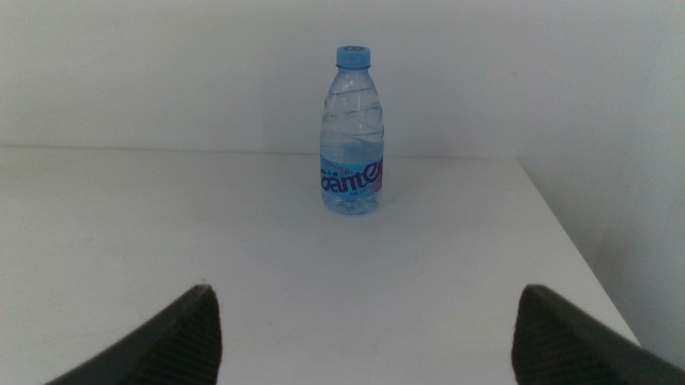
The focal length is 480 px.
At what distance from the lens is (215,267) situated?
42.6cm

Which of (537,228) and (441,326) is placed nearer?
(441,326)

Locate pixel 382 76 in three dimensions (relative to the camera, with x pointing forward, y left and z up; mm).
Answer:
(599, -59, 147)

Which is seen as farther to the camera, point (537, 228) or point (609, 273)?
point (609, 273)

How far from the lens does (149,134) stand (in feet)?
2.119

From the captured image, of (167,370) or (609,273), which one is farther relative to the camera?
(609,273)

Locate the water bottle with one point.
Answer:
(353, 133)

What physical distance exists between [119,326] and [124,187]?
238mm

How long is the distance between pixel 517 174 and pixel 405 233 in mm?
219

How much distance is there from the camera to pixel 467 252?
457 millimetres

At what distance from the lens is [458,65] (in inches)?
23.22

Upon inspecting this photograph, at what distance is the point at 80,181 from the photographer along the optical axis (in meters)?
0.567

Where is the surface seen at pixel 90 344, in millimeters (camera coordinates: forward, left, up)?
(342, 173, -106)

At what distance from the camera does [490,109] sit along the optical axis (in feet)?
2.021

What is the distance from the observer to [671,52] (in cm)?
54.8

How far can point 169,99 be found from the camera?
621 millimetres

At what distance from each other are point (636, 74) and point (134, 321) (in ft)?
2.004

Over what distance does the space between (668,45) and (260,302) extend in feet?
1.769
